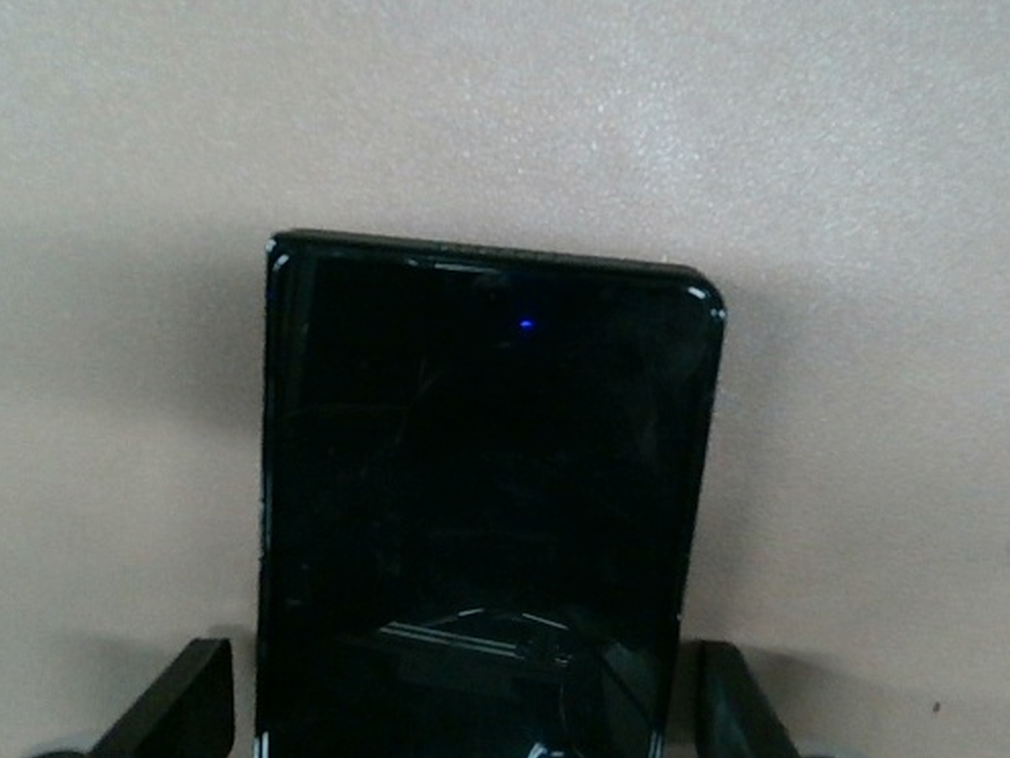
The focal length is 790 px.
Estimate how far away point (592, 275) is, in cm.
11.7
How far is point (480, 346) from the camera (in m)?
0.120
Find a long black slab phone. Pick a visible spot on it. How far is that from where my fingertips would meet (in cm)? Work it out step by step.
Where the fingertips would meet: at (467, 660), depth: about 16.4 cm
Long black slab phone: at (480, 517), depth: about 12.5 cm
Forward = object depth - fingertip depth = 12.5 - 16.4 = -3.9 cm
Right of the fingertips: about 0.5 cm
Down from the fingertips: about -3.8 cm
Distance = sqrt(forward^2 + right^2 + down^2) = sqrt((-3.9)^2 + 0.5^2 + (-3.8)^2) = 5.5 cm
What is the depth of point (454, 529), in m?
0.125
